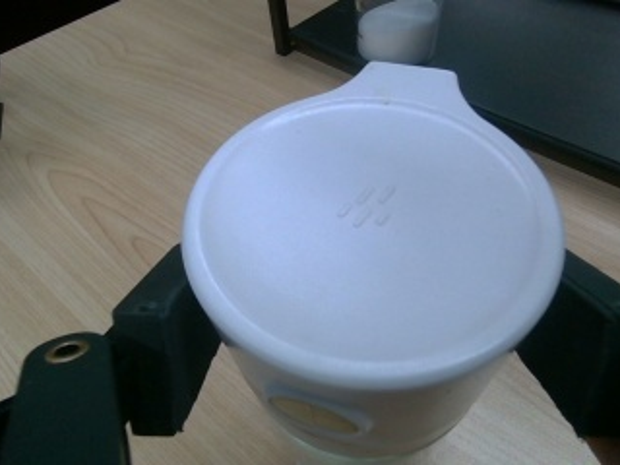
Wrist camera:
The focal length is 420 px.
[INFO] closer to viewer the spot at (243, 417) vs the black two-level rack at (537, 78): The spot at (243, 417)
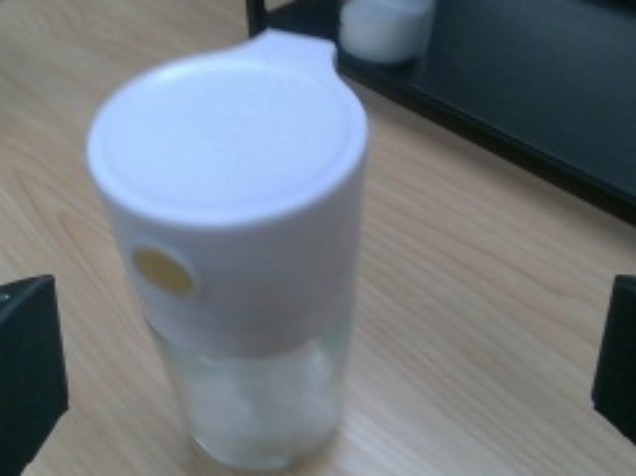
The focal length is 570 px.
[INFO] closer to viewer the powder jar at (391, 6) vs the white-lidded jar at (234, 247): The white-lidded jar
